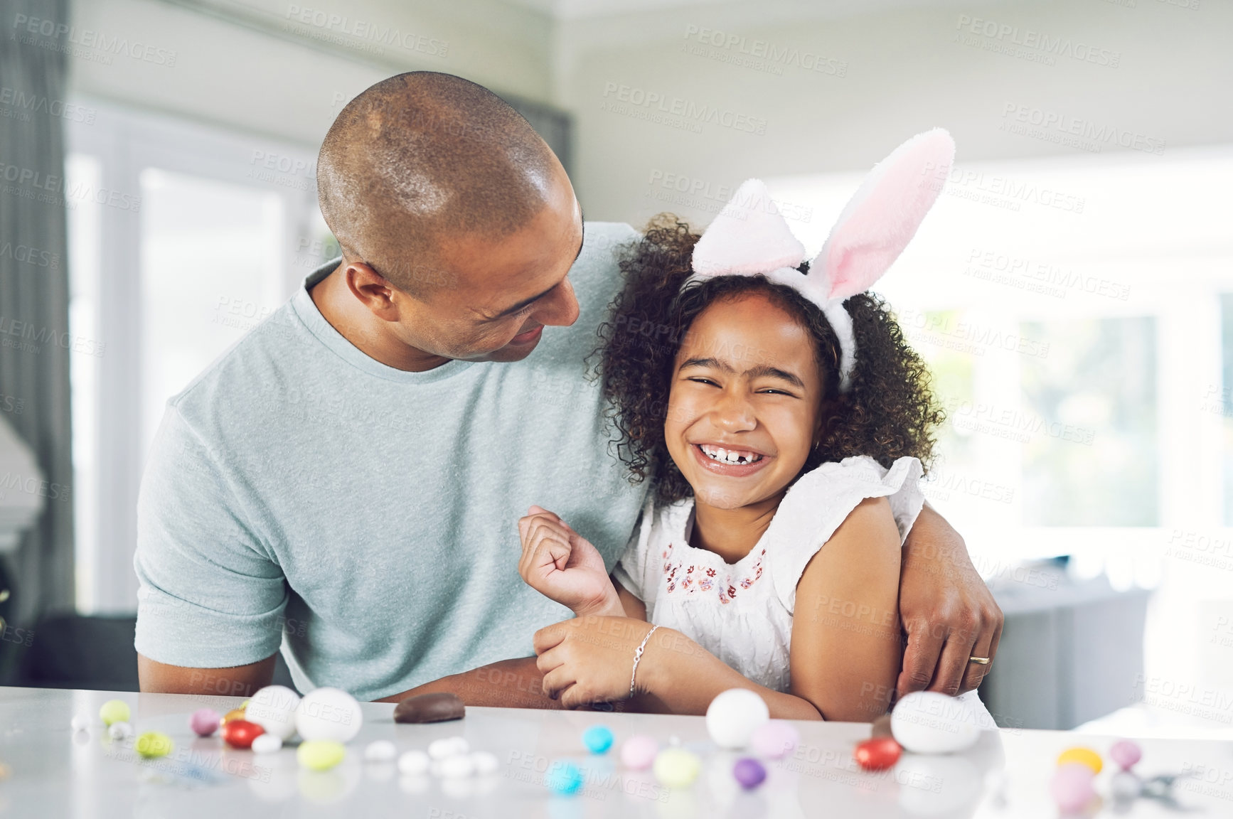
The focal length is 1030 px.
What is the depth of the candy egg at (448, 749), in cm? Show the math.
Endpoints: (427, 753), (468, 742)
Actual size ≈ 2.8 cm
Size in the image = √((468 - 427)² + (753 - 742)²) = 42 px
Depth = focal length · actual size / size in the image = 1030 · 2.8 / 42 = 68.7 cm
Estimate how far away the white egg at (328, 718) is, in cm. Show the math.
Endpoints: (294, 715), (362, 715)
Actual size ≈ 4.8 cm
Size in the image = 362 - 294 = 68 px
Depth = focal length · actual size / size in the image = 1030 · 4.8 / 68 = 72.7 cm
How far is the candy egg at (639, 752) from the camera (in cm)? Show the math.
Endpoints: (620, 751), (658, 751)
Actual size ≈ 2.5 cm
Size in the image = 658 - 620 = 38 px
Depth = focal length · actual size / size in the image = 1030 · 2.5 / 38 = 67.8 cm
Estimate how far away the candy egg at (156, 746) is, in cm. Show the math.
Endpoints: (134, 745), (173, 745)
Actual size ≈ 2.6 cm
Size in the image = 173 - 134 = 39 px
Depth = focal length · actual size / size in the image = 1030 · 2.6 / 39 = 68.7 cm
